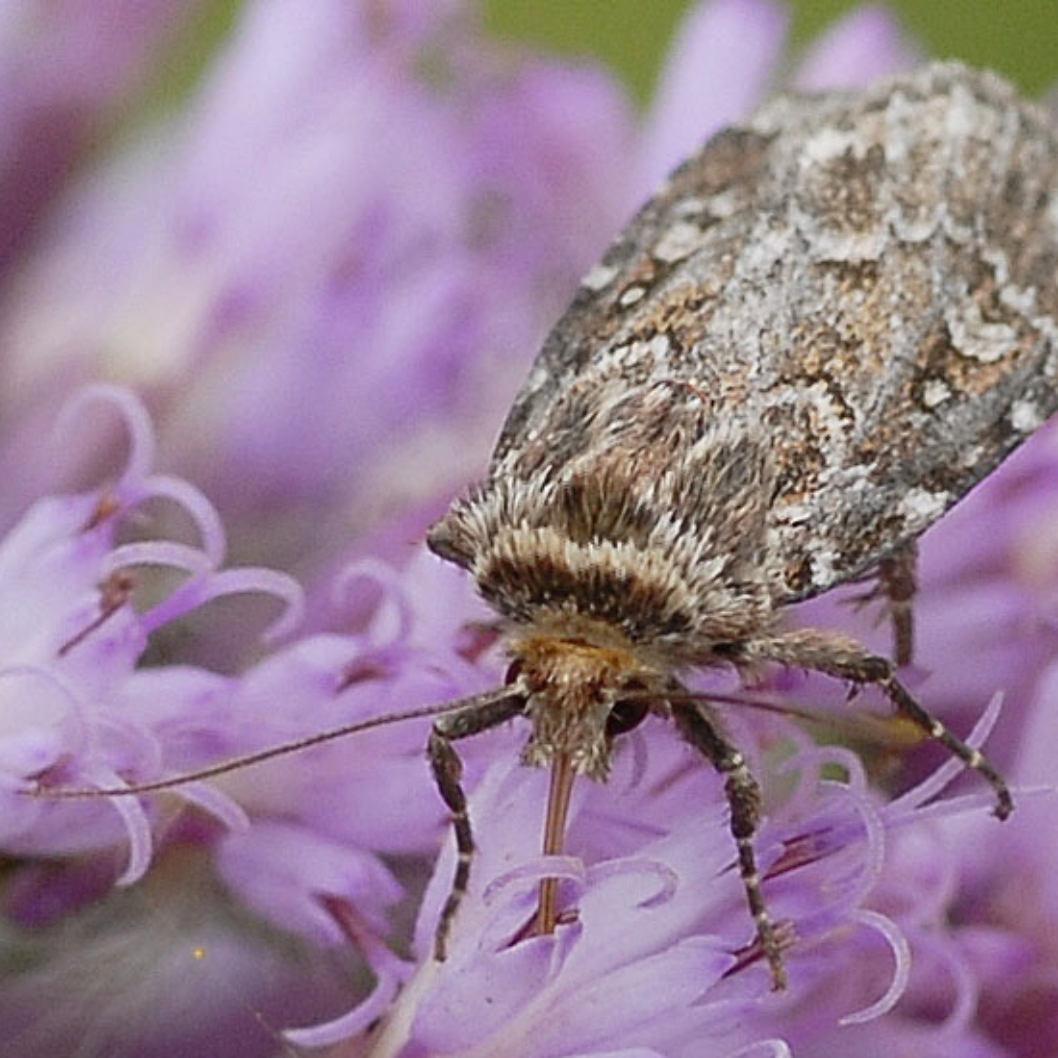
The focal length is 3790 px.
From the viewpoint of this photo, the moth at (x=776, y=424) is 5.7 centimetres away.
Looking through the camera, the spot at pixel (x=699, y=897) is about 5.3 centimetres away.
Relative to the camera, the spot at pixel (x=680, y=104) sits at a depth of 7.5 centimetres.
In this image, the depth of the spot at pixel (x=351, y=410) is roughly 7.1 centimetres.
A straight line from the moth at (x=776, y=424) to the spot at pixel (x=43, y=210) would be 2.0 centimetres long.
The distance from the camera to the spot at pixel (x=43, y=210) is 7.2 centimetres.
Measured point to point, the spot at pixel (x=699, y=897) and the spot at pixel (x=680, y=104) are 2.6 centimetres apart.
